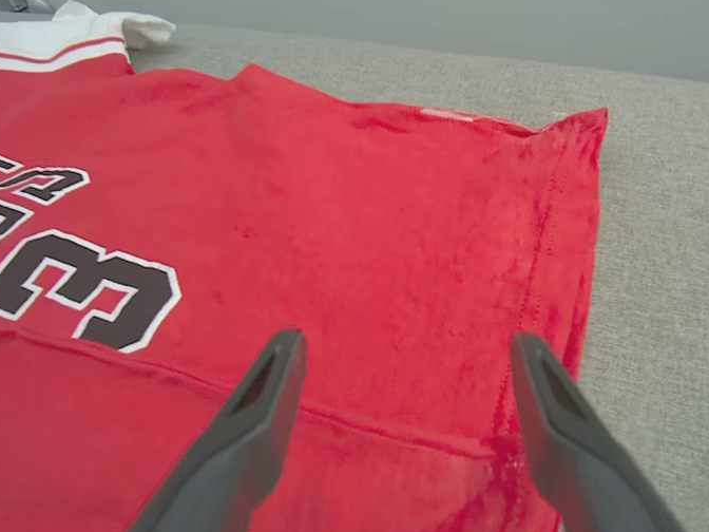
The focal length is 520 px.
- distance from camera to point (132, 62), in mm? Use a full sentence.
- The distance between the lens and point (132, 62) is 340 millimetres.
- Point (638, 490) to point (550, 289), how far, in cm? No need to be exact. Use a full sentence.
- From point (638, 490) to point (550, 289) it is 13 centimetres.
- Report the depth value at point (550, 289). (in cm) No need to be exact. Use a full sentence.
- The distance from the camera to point (550, 289) is 19 centimetres.
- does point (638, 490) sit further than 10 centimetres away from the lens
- no
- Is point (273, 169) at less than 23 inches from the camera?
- yes
